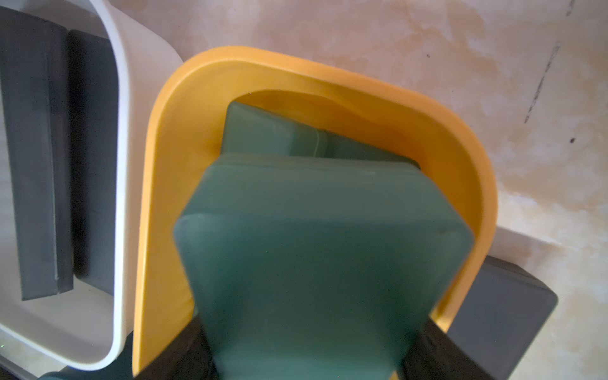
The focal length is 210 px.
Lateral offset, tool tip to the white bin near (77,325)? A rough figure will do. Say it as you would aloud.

Left: twenty centimetres.

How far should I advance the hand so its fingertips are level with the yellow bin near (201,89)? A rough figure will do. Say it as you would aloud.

Six centimetres.

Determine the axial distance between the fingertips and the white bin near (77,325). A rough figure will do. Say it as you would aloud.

Five centimetres.

